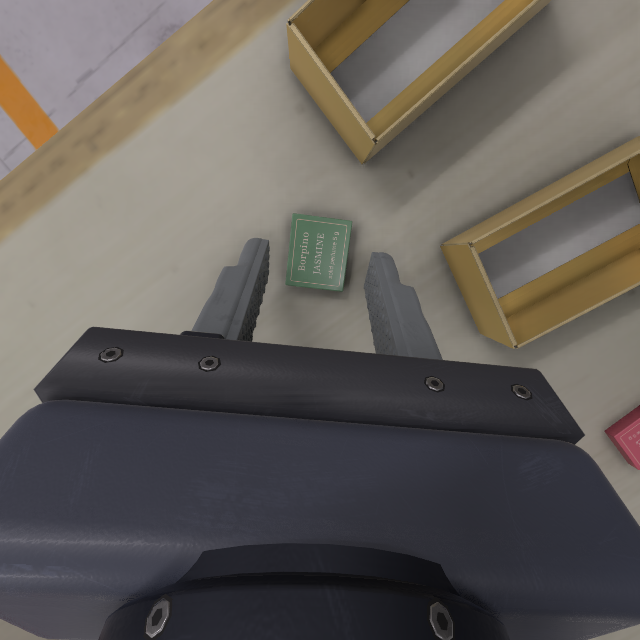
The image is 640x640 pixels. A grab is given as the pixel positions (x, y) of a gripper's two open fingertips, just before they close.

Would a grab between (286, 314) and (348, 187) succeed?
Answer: Yes

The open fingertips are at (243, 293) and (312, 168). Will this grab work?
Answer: No

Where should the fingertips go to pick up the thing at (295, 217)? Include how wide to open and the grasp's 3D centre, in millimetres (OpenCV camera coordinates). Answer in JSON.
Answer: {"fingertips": [[268, 250], [367, 257]], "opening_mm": 55, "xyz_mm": [-1, -36, 181]}

